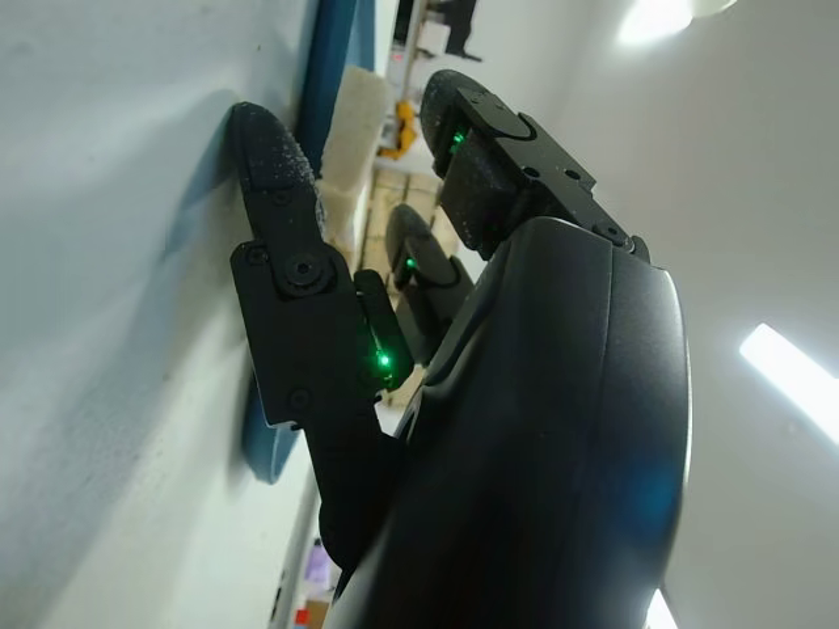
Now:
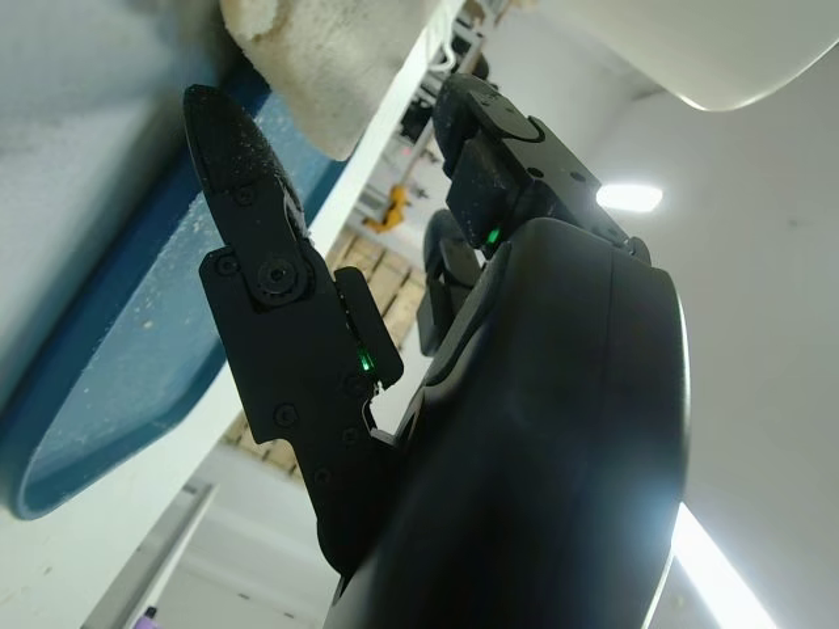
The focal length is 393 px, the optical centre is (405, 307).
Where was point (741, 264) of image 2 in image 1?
[802, 60]
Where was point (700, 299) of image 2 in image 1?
[764, 114]
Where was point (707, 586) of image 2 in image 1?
[817, 408]
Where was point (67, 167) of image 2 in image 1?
[219, 329]
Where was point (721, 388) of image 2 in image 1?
[804, 207]
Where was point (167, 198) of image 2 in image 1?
moved
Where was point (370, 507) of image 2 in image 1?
on the gripper
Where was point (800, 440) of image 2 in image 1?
out of view
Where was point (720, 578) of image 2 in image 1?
[830, 397]
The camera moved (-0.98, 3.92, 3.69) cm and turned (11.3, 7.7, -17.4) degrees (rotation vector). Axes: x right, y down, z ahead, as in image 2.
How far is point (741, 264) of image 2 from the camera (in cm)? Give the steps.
Same point in image 1: (802, 60)
Lens distortion: too large to triangulate
Depth by eye ≈ 262.3 cm
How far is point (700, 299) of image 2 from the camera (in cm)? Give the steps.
Same point in image 1: (764, 114)
Lens distortion: too large to triangulate
Depth by eye ≈ 276.1 cm
